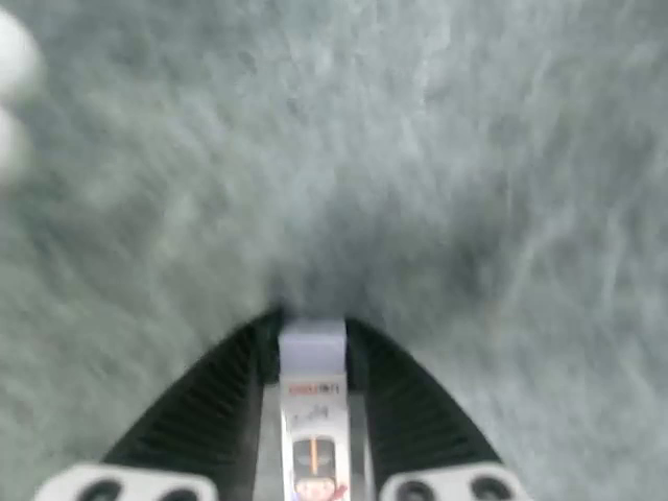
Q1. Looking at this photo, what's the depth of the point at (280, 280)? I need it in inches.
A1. 4.4 inches

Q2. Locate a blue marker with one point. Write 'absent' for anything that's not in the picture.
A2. absent

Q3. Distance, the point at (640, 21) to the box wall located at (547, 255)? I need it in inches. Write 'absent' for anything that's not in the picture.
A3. absent

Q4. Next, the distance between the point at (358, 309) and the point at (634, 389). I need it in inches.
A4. 2.9 inches

